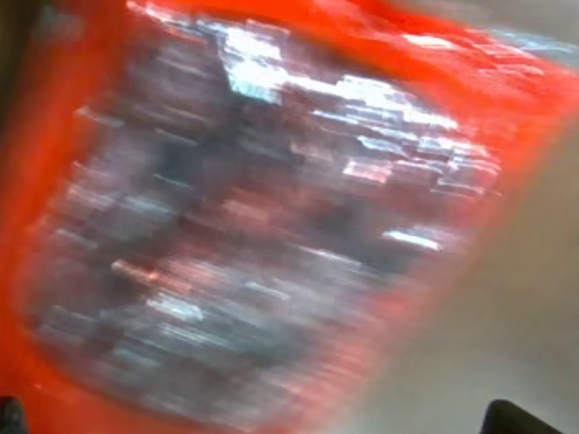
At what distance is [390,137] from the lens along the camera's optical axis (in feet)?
0.46

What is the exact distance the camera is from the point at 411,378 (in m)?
0.19

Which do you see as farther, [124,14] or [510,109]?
[510,109]

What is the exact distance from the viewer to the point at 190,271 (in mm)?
156

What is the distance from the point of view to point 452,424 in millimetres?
204

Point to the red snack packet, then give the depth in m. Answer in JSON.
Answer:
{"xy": [258, 218], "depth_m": 0.149}

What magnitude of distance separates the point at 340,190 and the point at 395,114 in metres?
0.03

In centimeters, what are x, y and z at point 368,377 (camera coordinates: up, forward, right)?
(-5.6, 18.7, 2.7)

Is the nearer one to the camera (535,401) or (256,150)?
(256,150)

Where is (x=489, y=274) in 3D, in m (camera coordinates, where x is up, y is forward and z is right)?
(-0.018, 0.168, 0.061)

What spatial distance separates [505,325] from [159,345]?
0.372 ft

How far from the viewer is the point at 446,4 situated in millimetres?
125

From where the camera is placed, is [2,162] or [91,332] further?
[91,332]

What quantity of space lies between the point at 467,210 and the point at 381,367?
0.06 metres

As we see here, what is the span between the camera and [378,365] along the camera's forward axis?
184 millimetres

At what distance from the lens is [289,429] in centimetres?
19.9

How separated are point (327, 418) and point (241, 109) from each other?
12.3cm

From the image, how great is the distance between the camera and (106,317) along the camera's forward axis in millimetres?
162
